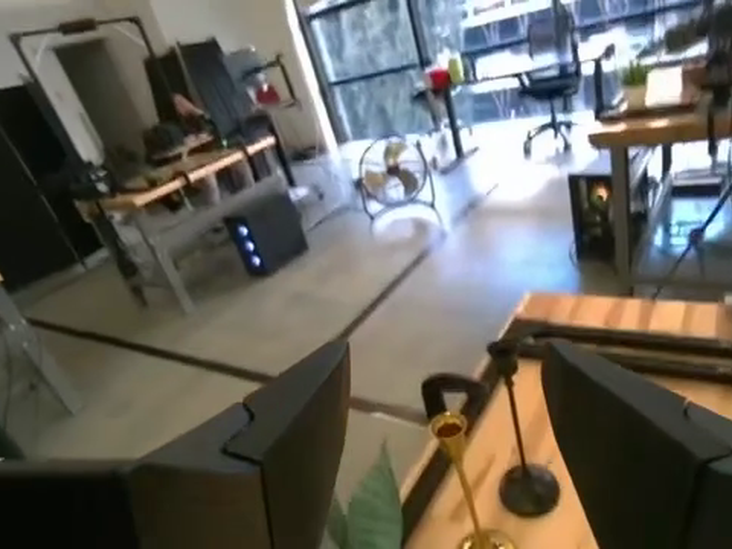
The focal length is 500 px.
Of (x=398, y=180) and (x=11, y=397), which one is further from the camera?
(x=398, y=180)

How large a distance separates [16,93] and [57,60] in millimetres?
483

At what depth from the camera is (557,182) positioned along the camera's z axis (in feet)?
12.971

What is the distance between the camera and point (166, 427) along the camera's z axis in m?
2.480

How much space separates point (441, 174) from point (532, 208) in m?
1.542

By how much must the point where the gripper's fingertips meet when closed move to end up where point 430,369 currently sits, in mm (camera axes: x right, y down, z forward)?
(287, 423, 2174)

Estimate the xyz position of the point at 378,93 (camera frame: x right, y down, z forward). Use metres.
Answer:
(0.158, -2.067, 5.662)

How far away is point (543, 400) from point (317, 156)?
5762 mm

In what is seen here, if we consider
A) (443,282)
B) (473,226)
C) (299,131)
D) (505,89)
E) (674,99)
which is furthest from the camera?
(299,131)

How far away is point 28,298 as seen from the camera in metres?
5.048

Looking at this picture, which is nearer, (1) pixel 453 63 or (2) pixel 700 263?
(2) pixel 700 263

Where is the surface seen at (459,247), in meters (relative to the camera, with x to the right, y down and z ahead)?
(0.648, -0.183, 3.357)

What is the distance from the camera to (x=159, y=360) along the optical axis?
3.130 m

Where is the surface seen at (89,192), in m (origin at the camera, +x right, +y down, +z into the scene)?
(-1.939, -0.574, 3.617)

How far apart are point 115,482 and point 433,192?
451.6 centimetres

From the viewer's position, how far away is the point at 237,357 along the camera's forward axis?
289.3 cm

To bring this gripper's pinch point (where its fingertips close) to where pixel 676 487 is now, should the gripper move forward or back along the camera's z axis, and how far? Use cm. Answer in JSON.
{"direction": "back", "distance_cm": 4.9}

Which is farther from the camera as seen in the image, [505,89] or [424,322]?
[505,89]

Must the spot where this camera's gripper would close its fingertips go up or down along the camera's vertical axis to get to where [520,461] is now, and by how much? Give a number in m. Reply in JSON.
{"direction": "down", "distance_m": 0.195}

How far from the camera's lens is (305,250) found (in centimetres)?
413.9

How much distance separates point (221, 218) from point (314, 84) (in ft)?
9.081

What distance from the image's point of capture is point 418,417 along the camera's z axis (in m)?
2.018

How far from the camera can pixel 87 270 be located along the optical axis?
5426 mm

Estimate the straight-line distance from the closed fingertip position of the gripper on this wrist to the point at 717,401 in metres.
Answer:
0.662

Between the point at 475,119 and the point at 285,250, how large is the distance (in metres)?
2.738

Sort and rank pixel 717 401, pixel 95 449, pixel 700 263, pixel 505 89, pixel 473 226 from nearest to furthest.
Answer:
pixel 717 401 < pixel 700 263 < pixel 95 449 < pixel 473 226 < pixel 505 89

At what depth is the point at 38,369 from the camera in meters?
2.796
